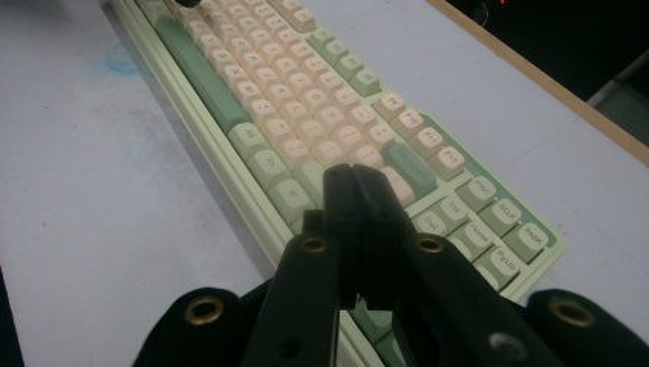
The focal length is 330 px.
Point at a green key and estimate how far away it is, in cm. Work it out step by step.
Position in the image: (400, 156)
Edges: (392, 147), (430, 190)
Span in pixels = √((430 − 392)² + (190 − 147)²) = 57 px
Actual span ≈ 3.5 cm
Distance = focal length × actual span / span in pixels = 330 × 3.5 / 57 = 20.3 cm
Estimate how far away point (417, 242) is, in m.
0.07
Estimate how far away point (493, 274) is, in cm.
17.5
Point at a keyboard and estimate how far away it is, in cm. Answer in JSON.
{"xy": [290, 109], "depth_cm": 21.4}
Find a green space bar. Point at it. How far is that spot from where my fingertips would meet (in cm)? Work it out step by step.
Where the fingertips would meet: at (350, 202), depth ≈ 11.2 cm
Green space bar: at (219, 101), depth ≈ 20.6 cm
Forward = object depth − fingertip depth = 20.6 − 11.2 = 9.4 cm
Right of the fingertips ≈ -7.3 cm
Down from the fingertips ≈ -5.7 cm
Total distance = √(forward² + right² + down²) = √(9.4² + (-7.3)² + (-5.7)²) = 13.2 cm
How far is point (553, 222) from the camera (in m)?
0.26
